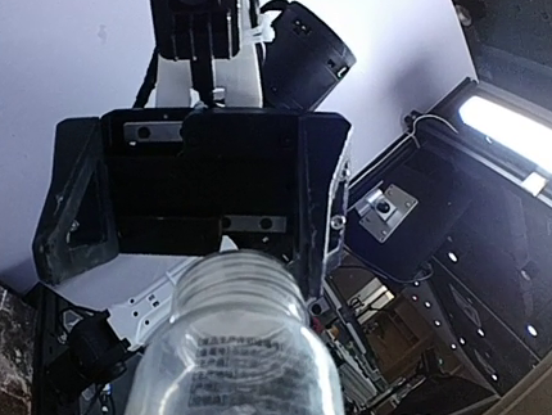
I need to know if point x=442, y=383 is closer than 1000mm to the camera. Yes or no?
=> no
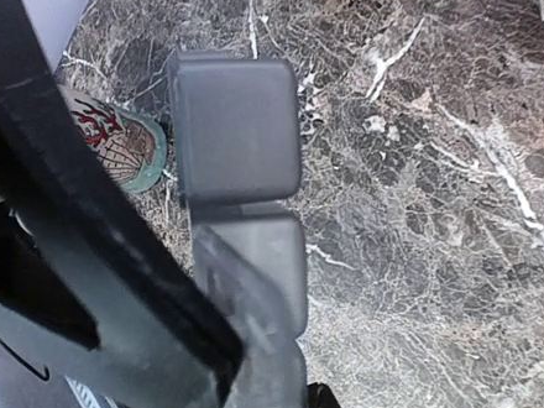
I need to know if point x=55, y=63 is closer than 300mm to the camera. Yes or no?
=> no
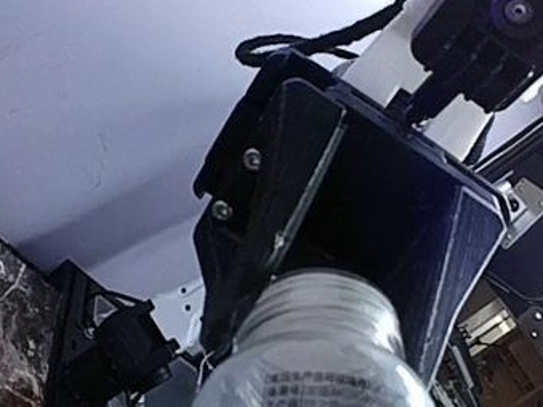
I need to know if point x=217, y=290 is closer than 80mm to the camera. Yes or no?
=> no
